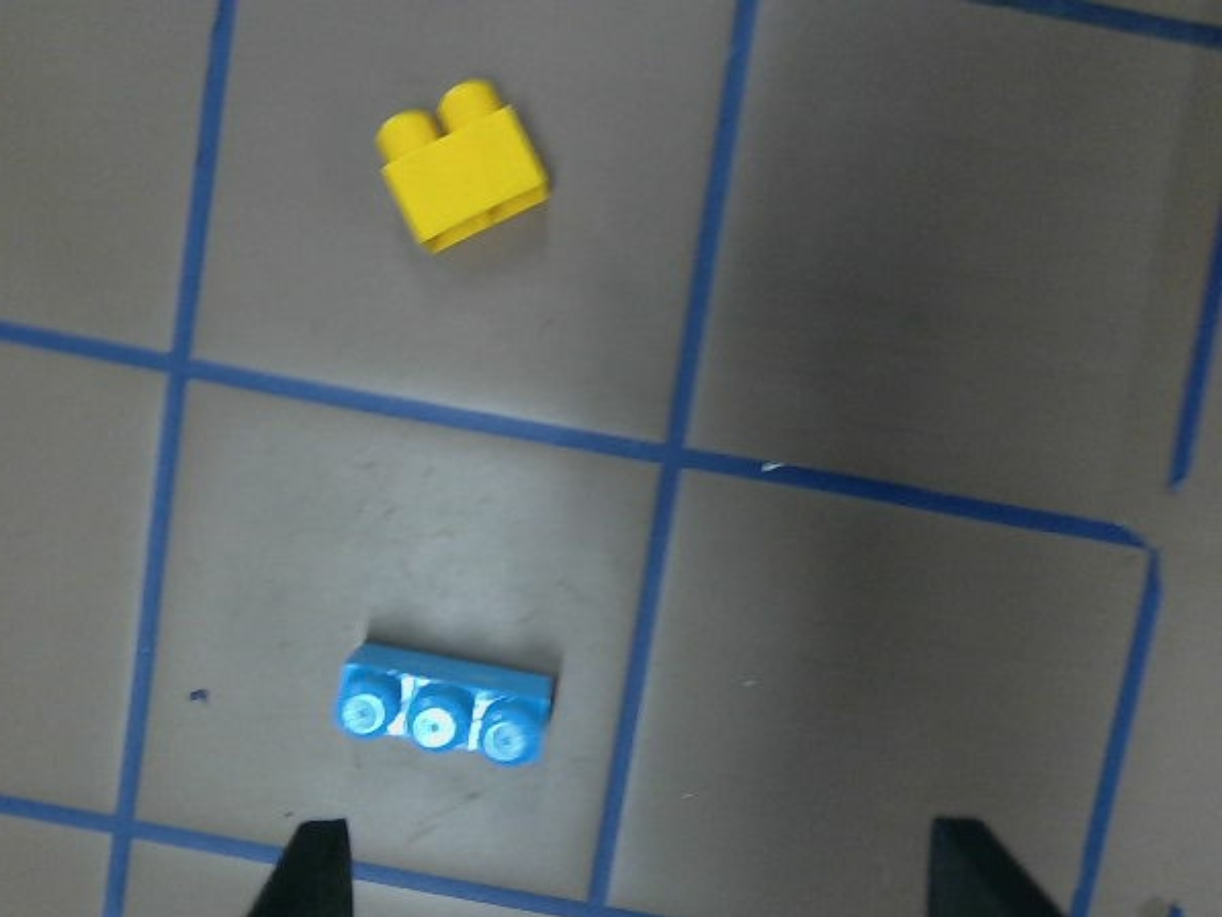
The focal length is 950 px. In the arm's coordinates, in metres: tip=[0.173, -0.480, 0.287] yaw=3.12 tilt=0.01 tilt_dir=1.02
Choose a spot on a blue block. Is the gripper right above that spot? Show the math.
Blue block: at (451, 705)
Where the gripper would land: (603, 543)
Offset right in the image ≈ -0.070 m
Offset up in the image ≈ -0.067 m
Image right, in the arm's axes = (cos(yaw), sin(yaw)) = (cos(3.12), sin(3.12)) = (-1.000, 0.022)
Image up, in the arm's axes = (-sin(yaw), cos(yaw)) = (-0.022, -1.000)
Move = offset right * image right + offset up * image up = -0.070 * (-1.000, 0.022) + (-0.067) * (-0.022, -1.000) = (0.071, 0.065) m
New position = tip + move = (0.173, -0.480) + (0.071, 0.065) = (0.244, -0.415) m
Distance to move = sqrt(0.071^2 + 0.065^2) = 0.096 m
Lined up (within 0.02 m)? 0.096 >= 0.02, so no
